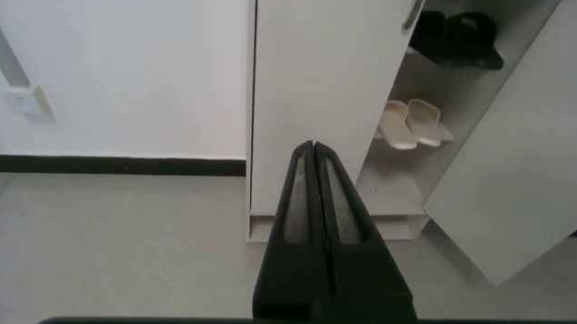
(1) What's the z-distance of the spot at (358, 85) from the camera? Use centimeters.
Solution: 42.9
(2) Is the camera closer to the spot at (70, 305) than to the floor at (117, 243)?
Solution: yes
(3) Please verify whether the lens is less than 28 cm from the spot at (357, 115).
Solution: no
